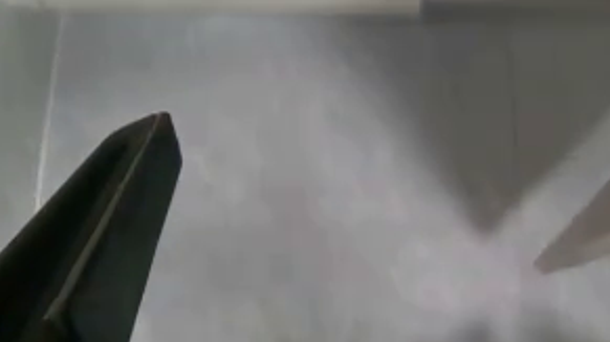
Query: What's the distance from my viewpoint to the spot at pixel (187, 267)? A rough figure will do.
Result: 81 cm
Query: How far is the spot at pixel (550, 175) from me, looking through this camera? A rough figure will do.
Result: 79 cm
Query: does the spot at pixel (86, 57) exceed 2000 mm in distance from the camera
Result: no
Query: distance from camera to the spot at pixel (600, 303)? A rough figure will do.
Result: 75 cm
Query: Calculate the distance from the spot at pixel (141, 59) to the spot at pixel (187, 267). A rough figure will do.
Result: 26 cm
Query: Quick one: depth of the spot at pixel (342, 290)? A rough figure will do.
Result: 79 cm
